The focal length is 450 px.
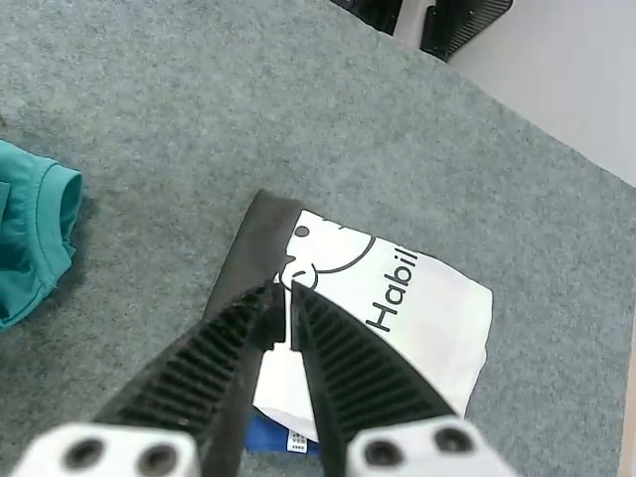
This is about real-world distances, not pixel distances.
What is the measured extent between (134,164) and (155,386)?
0.27 m

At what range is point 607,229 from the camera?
1.581ft

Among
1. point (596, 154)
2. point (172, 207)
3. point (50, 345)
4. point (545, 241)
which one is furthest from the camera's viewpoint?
point (596, 154)

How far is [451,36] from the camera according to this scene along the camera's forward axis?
3.731 ft

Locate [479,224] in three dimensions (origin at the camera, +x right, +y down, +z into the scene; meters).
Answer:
(0.157, -0.009, 0.425)

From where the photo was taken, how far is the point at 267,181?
36.1 cm

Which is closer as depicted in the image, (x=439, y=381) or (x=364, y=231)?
(x=439, y=381)

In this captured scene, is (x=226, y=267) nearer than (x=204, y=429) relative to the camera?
No

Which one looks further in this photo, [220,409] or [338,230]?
[338,230]

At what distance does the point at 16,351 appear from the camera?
28.3 centimetres

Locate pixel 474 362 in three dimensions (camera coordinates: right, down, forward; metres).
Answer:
(0.117, 0.093, 0.329)

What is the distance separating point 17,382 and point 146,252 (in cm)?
11.0

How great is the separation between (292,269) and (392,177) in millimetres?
144

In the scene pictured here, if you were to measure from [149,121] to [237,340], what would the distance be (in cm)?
27.7

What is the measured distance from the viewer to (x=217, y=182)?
13.66 inches

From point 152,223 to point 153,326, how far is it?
73mm

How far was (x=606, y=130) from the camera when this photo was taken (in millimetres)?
746

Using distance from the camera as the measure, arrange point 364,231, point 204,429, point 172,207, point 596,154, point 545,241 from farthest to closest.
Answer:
1. point 596,154
2. point 545,241
3. point 364,231
4. point 172,207
5. point 204,429

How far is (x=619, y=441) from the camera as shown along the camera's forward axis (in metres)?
0.44

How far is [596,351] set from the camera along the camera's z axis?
1.463 ft

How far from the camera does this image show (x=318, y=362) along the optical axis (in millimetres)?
100

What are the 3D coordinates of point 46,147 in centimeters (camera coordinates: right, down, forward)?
(-18.2, -5.9, 31.0)

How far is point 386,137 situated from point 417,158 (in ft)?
0.12
